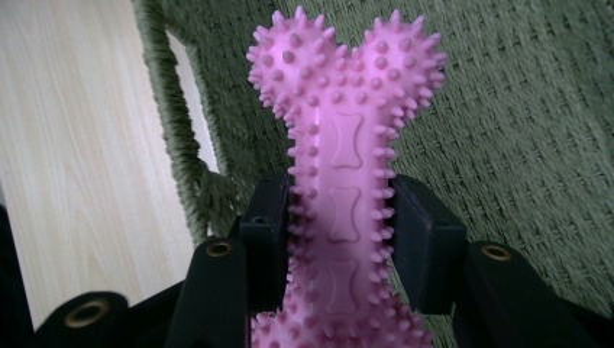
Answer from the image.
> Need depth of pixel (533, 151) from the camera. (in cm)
20.8 cm
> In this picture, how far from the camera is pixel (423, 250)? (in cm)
7.0 cm
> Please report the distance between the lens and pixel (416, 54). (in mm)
75 mm
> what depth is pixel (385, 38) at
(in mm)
75 mm
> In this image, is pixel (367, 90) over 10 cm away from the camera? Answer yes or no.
No
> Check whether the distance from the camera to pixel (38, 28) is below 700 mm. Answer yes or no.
Yes
